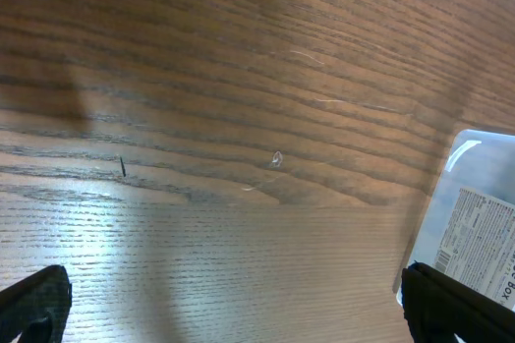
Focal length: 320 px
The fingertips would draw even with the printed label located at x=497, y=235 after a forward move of 96 millimetres.
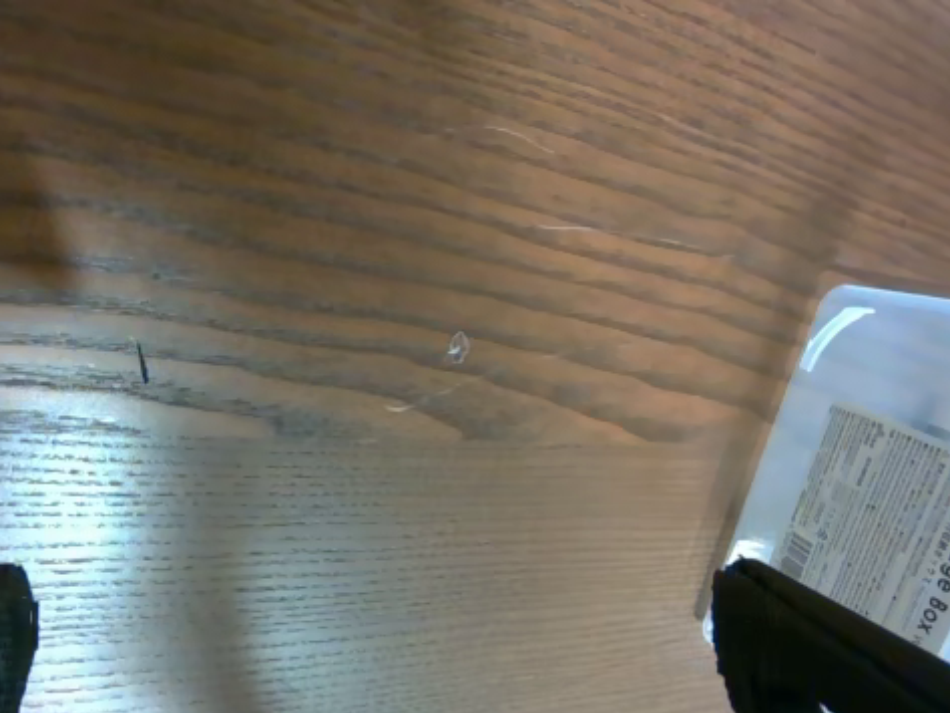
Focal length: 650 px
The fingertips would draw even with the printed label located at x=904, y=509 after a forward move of 96 millimetres.
